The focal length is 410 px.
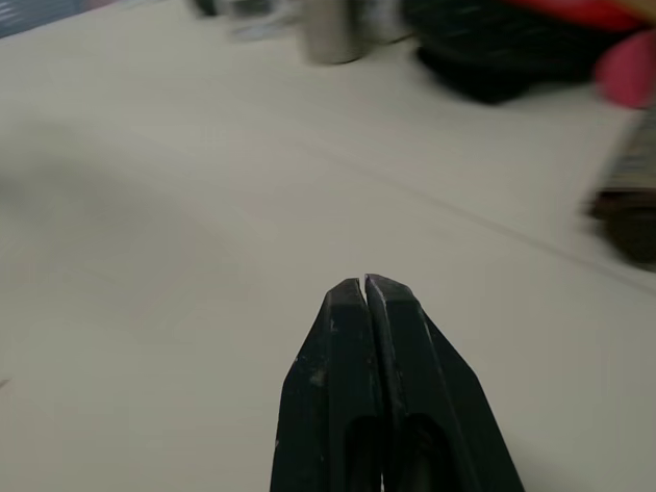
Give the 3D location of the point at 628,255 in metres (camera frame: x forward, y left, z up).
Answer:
(0.209, -0.152, -0.005)

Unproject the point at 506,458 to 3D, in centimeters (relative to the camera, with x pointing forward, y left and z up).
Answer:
(5.6, -2.4, -2.9)

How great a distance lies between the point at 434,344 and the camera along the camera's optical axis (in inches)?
2.74

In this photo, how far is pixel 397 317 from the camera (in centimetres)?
7.3

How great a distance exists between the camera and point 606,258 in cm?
21.4

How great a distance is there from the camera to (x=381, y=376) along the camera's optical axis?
2.64 inches

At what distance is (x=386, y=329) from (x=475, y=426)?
20 millimetres

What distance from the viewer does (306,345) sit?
0.071 meters

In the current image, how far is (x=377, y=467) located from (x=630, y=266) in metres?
0.210

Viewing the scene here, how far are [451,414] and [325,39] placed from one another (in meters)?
0.423

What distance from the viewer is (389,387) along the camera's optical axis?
64mm

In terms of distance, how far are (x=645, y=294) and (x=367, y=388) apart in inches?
7.84

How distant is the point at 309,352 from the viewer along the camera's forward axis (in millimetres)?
70

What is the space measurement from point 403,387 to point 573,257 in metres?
0.195

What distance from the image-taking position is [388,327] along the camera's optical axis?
0.233ft

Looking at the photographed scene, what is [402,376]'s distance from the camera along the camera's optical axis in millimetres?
63

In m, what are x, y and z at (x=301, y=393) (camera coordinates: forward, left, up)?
(0.063, 0.004, -0.023)
